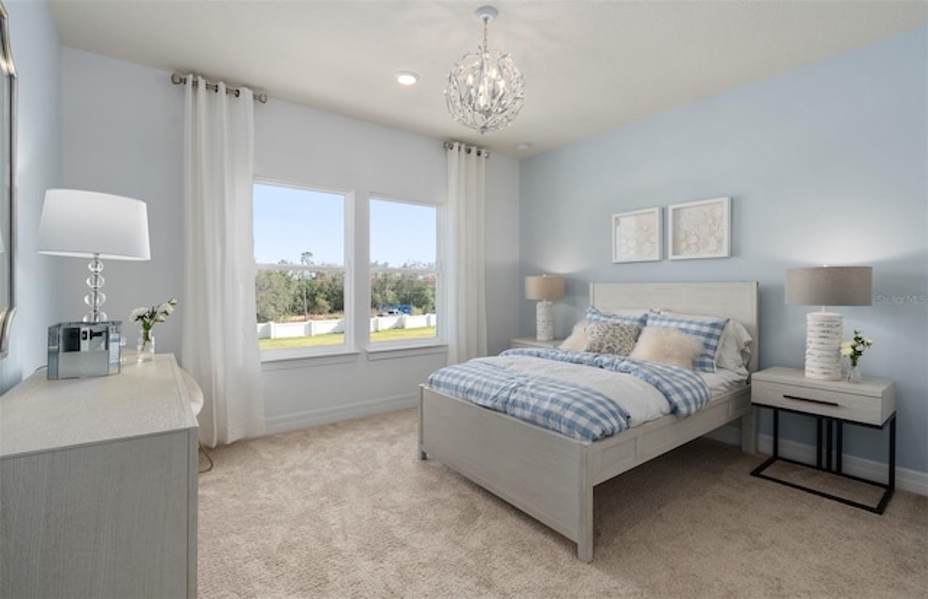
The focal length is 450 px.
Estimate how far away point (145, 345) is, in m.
2.344
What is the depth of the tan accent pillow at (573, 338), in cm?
368.1
